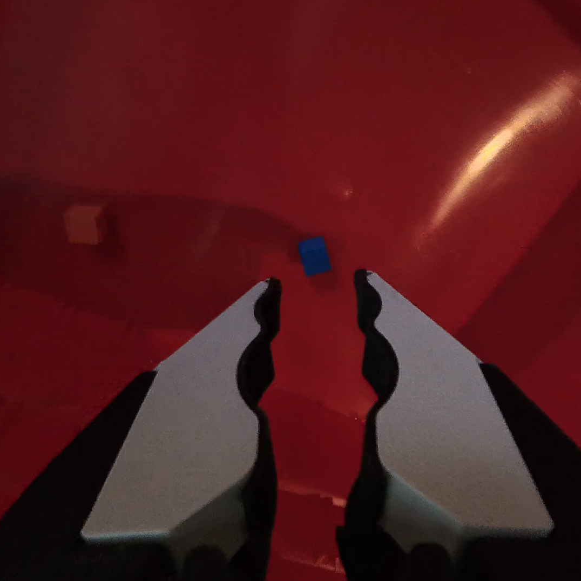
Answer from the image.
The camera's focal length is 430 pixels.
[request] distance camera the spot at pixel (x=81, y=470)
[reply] 2.9 inches or so.
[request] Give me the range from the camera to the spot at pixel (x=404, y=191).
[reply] The spot at pixel (x=404, y=191) sits about 6.6 inches away.
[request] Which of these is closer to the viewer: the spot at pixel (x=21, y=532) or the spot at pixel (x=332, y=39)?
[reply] The spot at pixel (x=21, y=532), by the look of it.
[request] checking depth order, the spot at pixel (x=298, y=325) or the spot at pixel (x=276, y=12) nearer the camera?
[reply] The spot at pixel (x=276, y=12) is closer to the camera.
